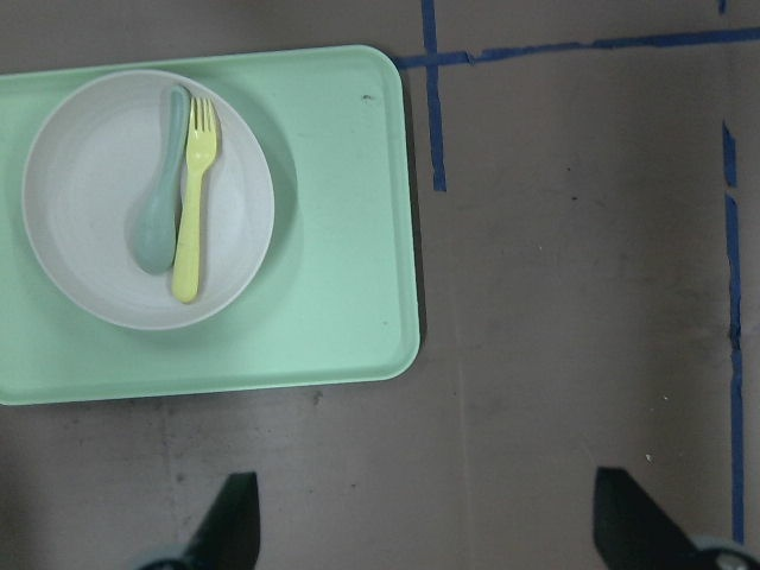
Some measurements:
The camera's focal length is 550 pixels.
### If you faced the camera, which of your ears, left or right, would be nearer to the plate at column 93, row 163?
right

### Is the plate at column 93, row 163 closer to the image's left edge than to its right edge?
yes

